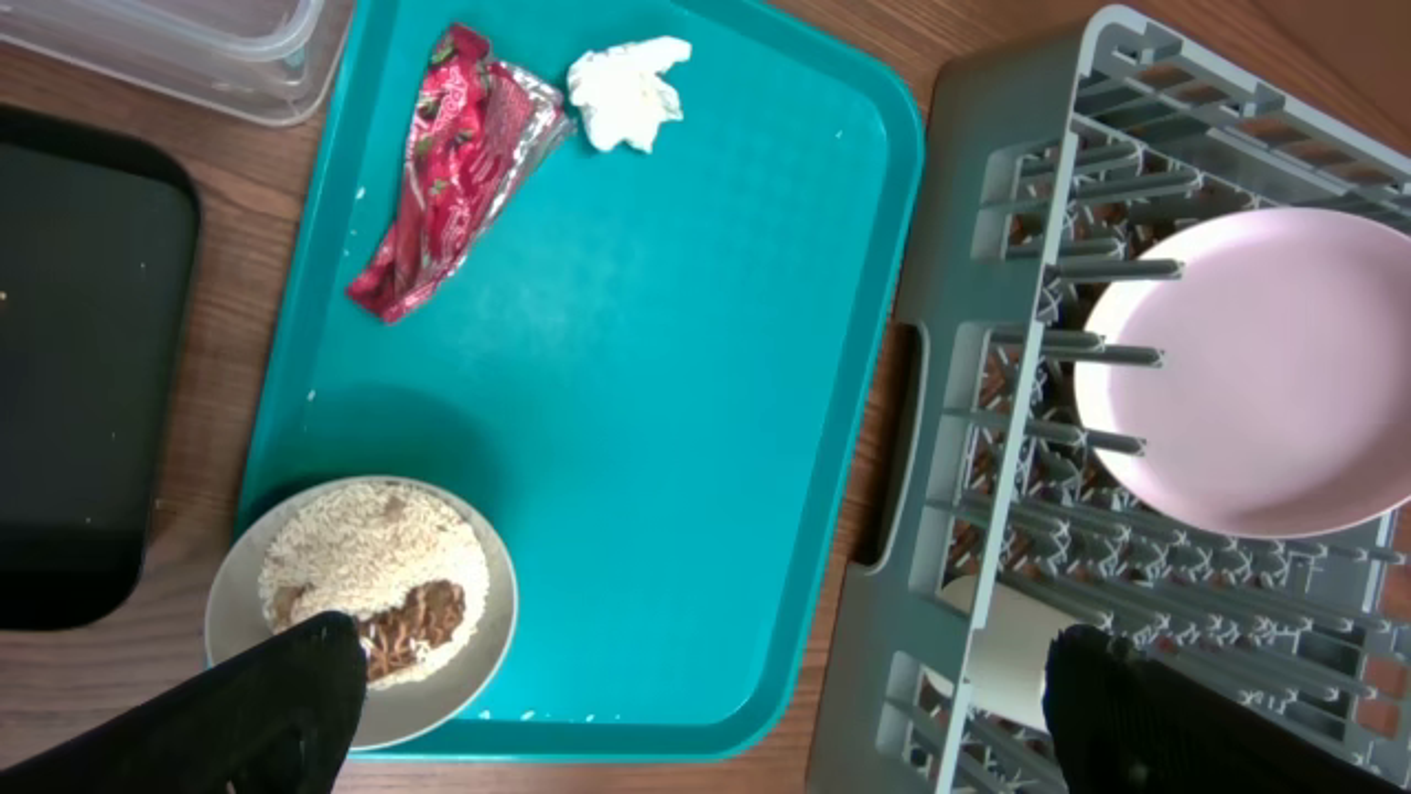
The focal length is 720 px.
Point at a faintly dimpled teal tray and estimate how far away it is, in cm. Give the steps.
Pixel: (614, 387)
Edges: (283, 312), (852, 446)
Size in pixels = sqrt((852 - 283)^2 + (446 - 312)^2) = 585 px
Actual size ≈ 30.2 cm
Depth = focal length * actual size / size in pixels = 720 * 30.2 / 585 = 37.2 cm
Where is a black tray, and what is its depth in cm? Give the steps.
Pixel: (100, 210)
Edges: (100, 131), (100, 616)
Size in pixels = 616 - 131 = 485 px
Actual size ≈ 19.6 cm
Depth = focal length * actual size / size in pixels = 720 * 19.6 / 485 = 29.1 cm
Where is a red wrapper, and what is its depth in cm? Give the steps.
Pixel: (492, 122)
Edges: (353, 299), (518, 67)
Size in pixels = sqrt((518 - 353)^2 + (299 - 67)^2) = 285 px
Actual size ≈ 12.8 cm
Depth = focal length * actual size / size in pixels = 720 * 12.8 / 285 = 32.3 cm
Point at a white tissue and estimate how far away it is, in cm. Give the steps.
Pixel: (625, 98)
Edges: (569, 94), (675, 94)
Size in pixels = 675 - 569 = 106 px
Actual size ≈ 4.9 cm
Depth = focal length * actual size / size in pixels = 720 * 4.9 / 106 = 33.3 cm
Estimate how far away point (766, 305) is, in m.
0.410
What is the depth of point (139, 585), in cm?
30.6
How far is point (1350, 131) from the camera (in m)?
0.456
